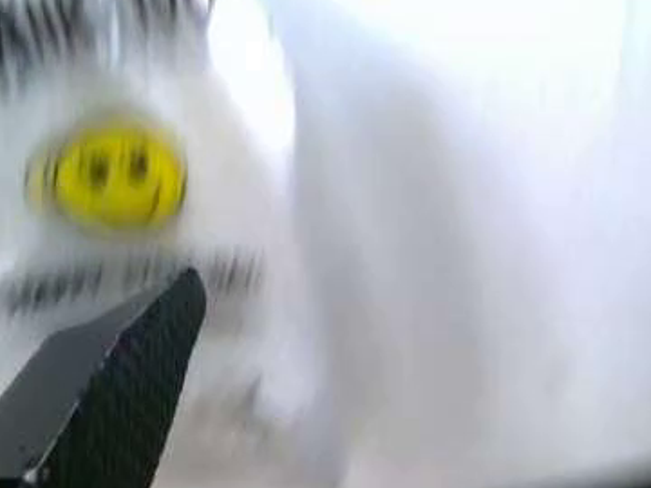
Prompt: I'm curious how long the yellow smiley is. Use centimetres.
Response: 11.5 cm.

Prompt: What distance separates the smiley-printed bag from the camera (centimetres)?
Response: 40.7 cm.

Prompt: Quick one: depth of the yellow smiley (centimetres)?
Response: 41.7 cm.

